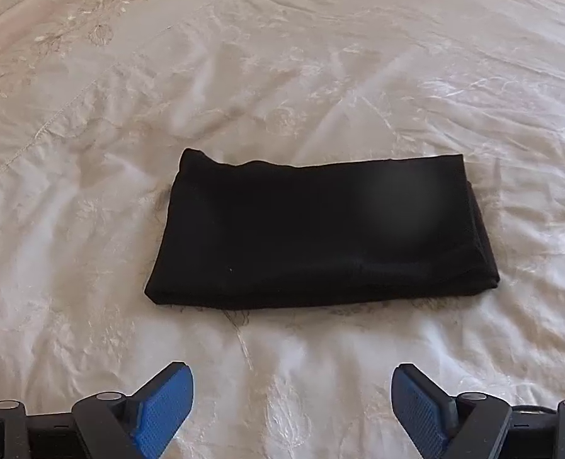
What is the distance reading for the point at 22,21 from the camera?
757 millimetres

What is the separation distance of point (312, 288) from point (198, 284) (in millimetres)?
96

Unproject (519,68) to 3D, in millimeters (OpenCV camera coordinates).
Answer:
(357, -252, 624)

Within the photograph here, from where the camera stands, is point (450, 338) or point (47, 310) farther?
point (47, 310)

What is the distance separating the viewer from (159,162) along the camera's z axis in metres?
0.554

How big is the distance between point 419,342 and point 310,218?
158mm

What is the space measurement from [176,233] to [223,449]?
214mm

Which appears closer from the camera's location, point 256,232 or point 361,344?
point 361,344

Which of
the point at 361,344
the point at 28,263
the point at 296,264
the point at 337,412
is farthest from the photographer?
the point at 28,263

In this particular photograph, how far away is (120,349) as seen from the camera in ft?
1.205

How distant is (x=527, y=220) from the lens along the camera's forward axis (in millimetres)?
439

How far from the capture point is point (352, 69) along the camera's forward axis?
0.634 meters

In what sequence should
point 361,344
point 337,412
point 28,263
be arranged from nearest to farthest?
1. point 337,412
2. point 361,344
3. point 28,263

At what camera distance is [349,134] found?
54.3 cm

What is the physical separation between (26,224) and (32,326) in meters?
0.150

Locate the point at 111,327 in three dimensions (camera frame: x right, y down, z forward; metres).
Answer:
(-0.150, 0.083, 0.386)

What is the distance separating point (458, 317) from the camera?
38.1cm

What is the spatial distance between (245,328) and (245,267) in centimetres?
5.5

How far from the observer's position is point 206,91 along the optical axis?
62.8cm

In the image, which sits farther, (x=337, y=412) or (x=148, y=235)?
(x=148, y=235)

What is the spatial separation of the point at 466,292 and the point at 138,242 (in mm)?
322

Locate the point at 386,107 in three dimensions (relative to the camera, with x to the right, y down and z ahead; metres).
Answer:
(0.129, -0.154, 0.568)

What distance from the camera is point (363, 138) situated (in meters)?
0.535
